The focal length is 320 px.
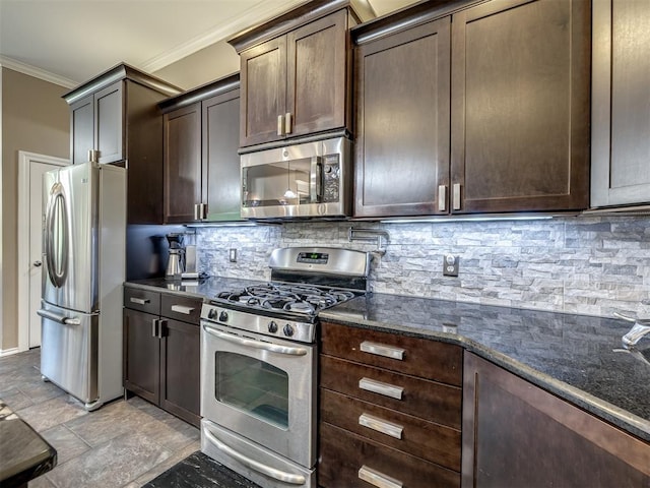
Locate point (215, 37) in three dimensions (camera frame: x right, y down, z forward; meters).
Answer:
(-0.91, -1.72, 2.65)

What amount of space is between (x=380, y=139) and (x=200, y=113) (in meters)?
1.57

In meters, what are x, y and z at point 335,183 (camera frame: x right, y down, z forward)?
(0.06, -0.33, 1.74)

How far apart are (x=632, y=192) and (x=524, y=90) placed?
0.60 meters

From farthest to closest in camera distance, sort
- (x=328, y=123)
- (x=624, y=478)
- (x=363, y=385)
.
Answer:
(x=328, y=123), (x=363, y=385), (x=624, y=478)

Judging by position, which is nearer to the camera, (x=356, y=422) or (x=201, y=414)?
(x=356, y=422)

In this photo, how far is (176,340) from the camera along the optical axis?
2.10 meters

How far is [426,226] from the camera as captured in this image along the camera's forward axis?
185 centimetres

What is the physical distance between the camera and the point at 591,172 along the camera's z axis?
1210 millimetres

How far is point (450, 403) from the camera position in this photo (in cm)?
117

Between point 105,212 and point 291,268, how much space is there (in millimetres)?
1464

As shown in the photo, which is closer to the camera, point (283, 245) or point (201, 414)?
point (201, 414)

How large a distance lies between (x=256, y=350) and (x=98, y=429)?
143 cm

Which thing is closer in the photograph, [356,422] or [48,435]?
[356,422]

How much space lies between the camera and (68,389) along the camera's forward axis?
2.44 metres

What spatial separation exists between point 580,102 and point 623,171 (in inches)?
14.5

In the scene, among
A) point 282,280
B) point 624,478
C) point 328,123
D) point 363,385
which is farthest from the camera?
point 282,280

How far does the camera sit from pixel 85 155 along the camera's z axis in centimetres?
287

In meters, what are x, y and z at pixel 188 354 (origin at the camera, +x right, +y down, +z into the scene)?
(-0.87, 0.70, 2.03)

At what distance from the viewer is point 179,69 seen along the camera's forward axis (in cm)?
309

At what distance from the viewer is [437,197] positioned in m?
1.54

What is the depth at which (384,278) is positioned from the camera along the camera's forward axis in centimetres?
198

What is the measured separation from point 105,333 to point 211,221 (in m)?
1.15
